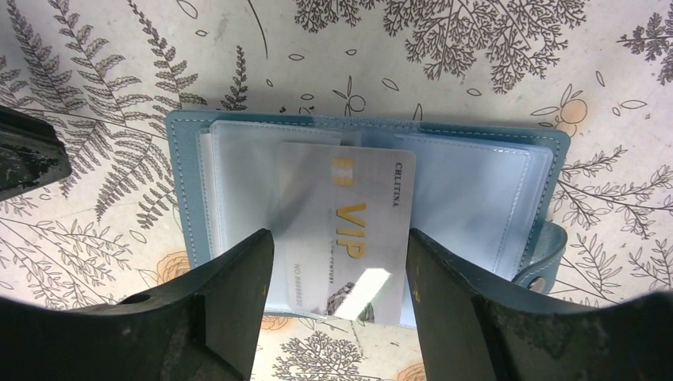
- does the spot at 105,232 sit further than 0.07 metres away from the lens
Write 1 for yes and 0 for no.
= 1
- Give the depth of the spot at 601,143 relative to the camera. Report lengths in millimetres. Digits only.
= 139
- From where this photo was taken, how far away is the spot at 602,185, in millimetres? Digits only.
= 146
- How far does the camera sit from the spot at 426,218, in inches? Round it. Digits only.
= 6
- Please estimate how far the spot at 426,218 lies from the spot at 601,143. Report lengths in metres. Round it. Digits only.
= 0.08
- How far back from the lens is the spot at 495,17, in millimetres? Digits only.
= 123
